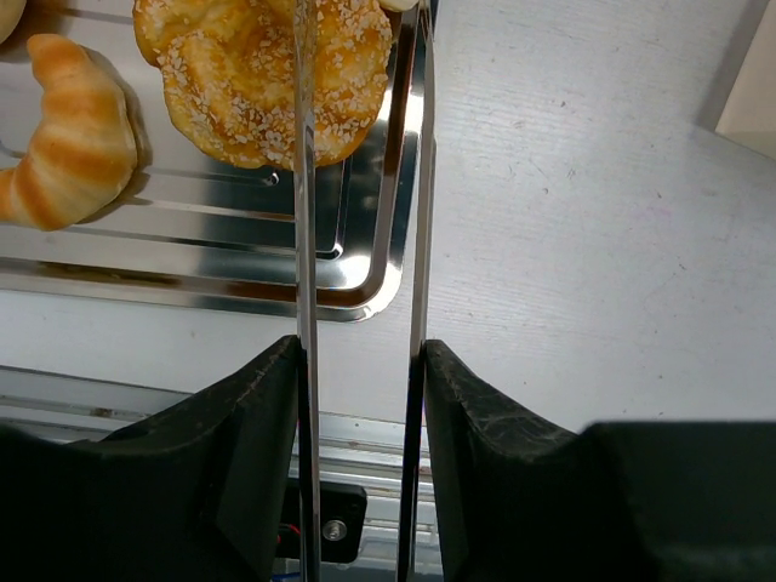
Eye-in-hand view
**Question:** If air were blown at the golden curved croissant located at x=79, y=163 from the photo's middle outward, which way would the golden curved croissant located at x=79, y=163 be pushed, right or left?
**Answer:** left

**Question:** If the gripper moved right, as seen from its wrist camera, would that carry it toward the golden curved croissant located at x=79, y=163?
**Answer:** no

